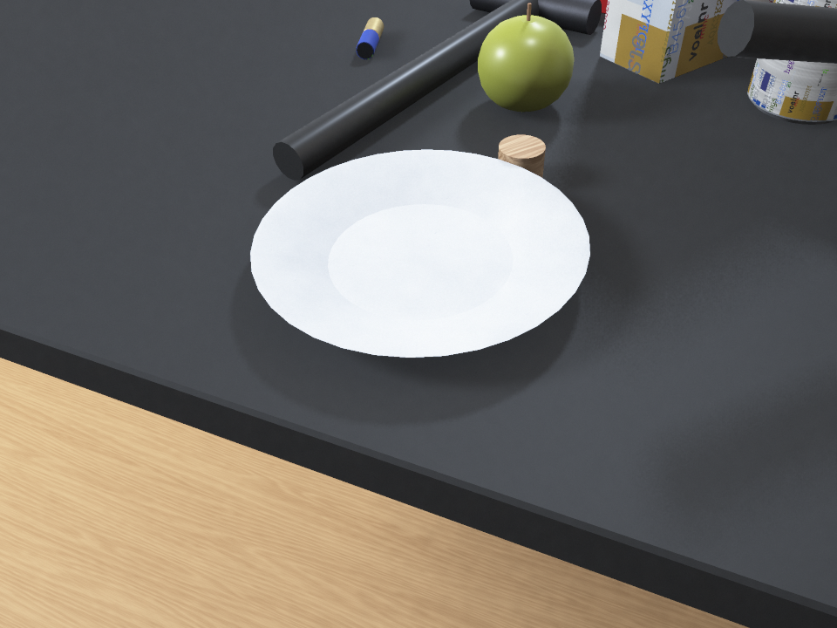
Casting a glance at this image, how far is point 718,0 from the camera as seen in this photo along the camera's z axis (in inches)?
19.57

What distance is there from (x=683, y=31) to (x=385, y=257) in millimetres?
287

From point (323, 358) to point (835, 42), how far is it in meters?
0.26

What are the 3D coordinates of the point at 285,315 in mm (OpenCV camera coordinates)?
(-60, 1, 321)

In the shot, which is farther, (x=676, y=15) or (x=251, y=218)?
(x=676, y=15)

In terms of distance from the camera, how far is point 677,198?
40.8 centimetres

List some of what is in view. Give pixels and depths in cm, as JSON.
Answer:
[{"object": "hammer", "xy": [417, 82], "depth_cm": 48.5}]

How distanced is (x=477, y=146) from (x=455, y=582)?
0.73 meters

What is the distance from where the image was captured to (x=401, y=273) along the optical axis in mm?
361

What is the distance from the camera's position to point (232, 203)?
0.42m

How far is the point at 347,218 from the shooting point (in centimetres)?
39.4

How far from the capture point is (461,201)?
0.40m

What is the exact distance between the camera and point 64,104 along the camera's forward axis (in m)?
0.52

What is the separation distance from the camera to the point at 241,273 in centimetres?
37.2

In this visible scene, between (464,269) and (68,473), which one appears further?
(68,473)

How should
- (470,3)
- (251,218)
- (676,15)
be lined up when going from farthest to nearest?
(470,3) → (676,15) → (251,218)

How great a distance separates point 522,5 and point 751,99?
0.19 m

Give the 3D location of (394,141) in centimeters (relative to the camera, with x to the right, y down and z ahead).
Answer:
(-1.6, -11.2, 46.6)
